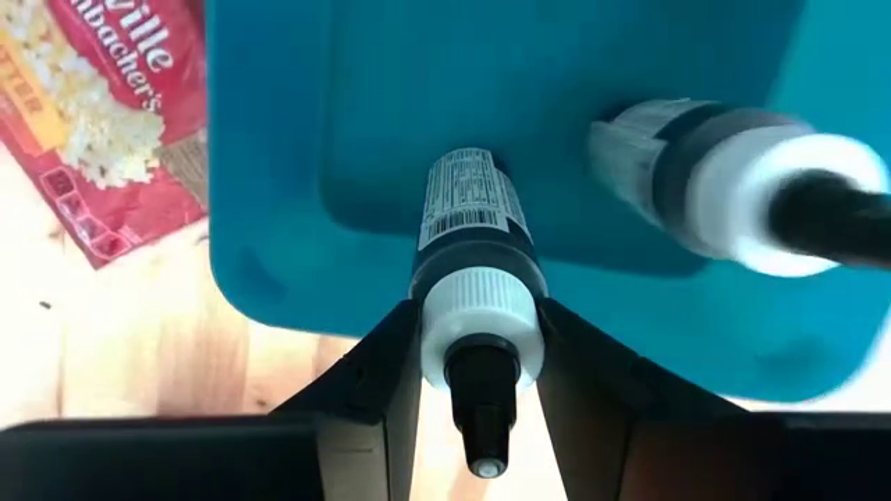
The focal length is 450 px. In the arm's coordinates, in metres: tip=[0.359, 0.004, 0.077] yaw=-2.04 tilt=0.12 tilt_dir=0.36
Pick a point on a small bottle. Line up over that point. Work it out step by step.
Small bottle: at (471, 279)
Spot straight below the gripper: (487, 323)
Gap right in the picture ≈ -0.005 m
Gap up in the picture ≈ 0.016 m
Picture right, in the arm's axes = (cos(yaw), sin(yaw)) = (cos(-2.04), sin(-2.04)) = (-0.452, -0.892)
Picture up, in the arm's axes = (-sin(yaw), cos(yaw)) = (0.892, -0.452)
Move = gap right × picture right + gap up × picture up = -0.005 × (-0.452, -0.892) + 0.016 × (0.892, -0.452) = (0.017, -0.003) m
Target = tip + move = (0.359, 0.004) + (0.017, -0.003) = (0.376, 0.001) m
Length of the move = √(0.017² + (-0.003)²) = 0.017 m
Lined up before moving (within 0.02 m)? 0.017 < 0.02, so yes
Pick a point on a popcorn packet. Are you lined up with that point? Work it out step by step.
Popcorn packet: at (113, 113)
Spot straight below the gripper: (487, 323)
Gap right in the picture ≈ -0.139 m
Gap up in the picture ≈ 0.049 m
Picture right, in the arm's axes = (cos(yaw), sin(yaw)) = (cos(-2.04), sin(-2.04)) = (-0.452, -0.892)
Picture up, in the arm's axes = (-sin(yaw), cos(yaw)) = (0.892, -0.452)
Move = gap right × picture right + gap up × picture up = -0.139 × (-0.452, -0.892) + 0.049 × (0.892, -0.452) = (0.107, 0.102) m
Target = tip + move = (0.359, 0.004) + (0.107, 0.102) = (0.466, 0.106) m
Length of the move = √(0.107² + 0.102²) = 0.148 m
Lined up (within 0.02 m)? 0.148 ≥ 0.02, so no
